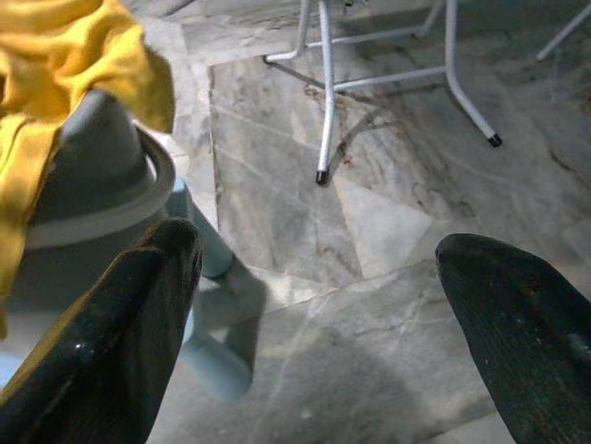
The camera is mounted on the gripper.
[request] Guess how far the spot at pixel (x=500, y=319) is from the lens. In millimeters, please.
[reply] 72
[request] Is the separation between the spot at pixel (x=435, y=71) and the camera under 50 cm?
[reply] No.
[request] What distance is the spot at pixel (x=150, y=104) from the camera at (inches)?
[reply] 11
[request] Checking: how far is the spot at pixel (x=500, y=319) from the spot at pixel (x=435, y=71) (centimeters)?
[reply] 103
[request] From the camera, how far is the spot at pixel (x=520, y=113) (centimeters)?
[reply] 106
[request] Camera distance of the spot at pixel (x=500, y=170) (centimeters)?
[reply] 94
